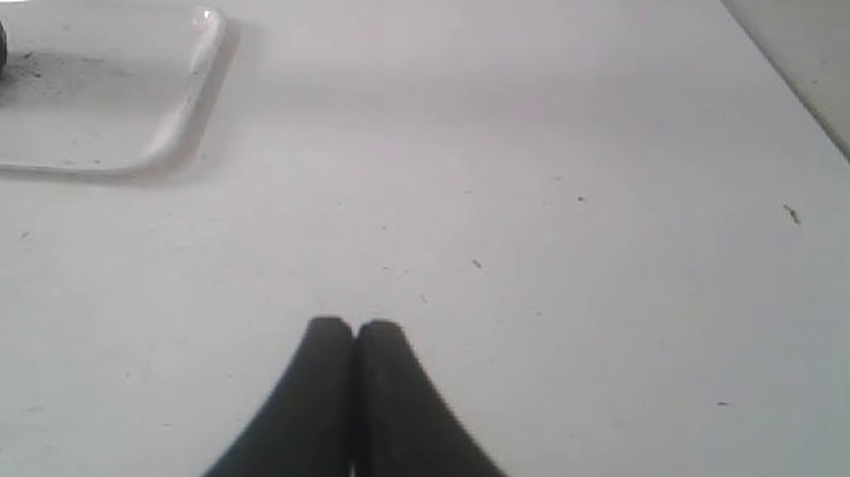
How far to the side of the end effector does the tray located at (98, 91) lie?
Answer:
left: 14.5 cm
